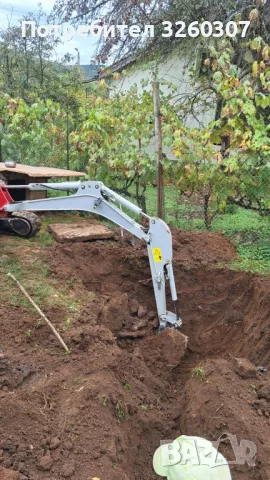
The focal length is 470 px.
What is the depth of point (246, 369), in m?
3.980
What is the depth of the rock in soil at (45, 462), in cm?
285.2
